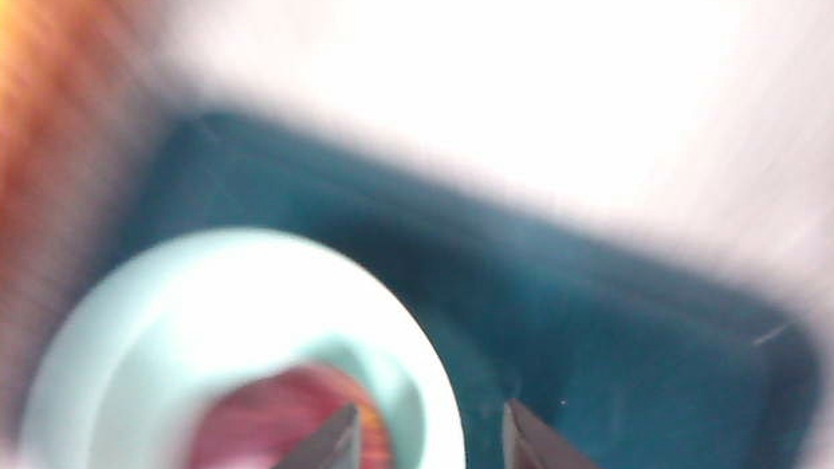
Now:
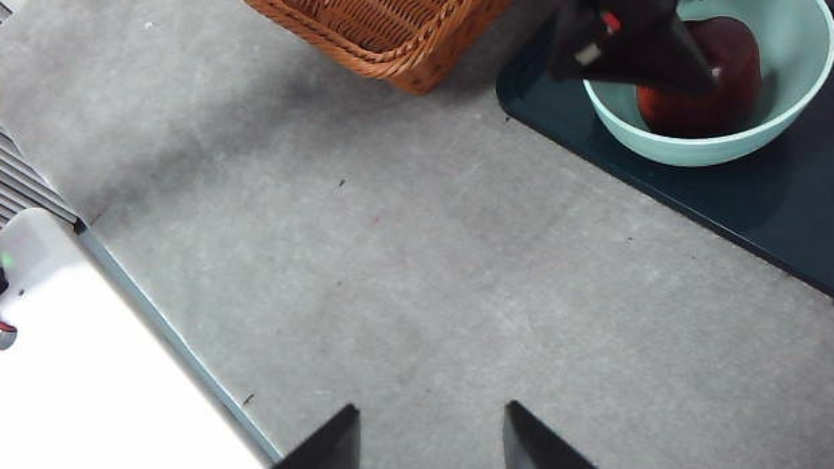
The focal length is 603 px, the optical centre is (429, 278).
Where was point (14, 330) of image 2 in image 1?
out of view
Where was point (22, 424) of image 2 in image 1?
out of view
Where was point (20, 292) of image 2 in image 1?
out of view
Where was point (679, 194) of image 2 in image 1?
out of view
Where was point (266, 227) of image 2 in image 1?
out of view
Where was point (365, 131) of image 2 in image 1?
out of view
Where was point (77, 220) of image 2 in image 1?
out of view
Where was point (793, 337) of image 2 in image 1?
out of view
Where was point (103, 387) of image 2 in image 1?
out of view
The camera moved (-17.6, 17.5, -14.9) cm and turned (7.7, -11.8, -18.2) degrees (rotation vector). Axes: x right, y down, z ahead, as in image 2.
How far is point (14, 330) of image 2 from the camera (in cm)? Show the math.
Match in image 1: out of view, so can't triangulate
Depth by eye: about 46.3 cm
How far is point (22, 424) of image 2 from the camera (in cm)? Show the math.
Match in image 1: out of view, so can't triangulate
Depth by eye: about 42.5 cm
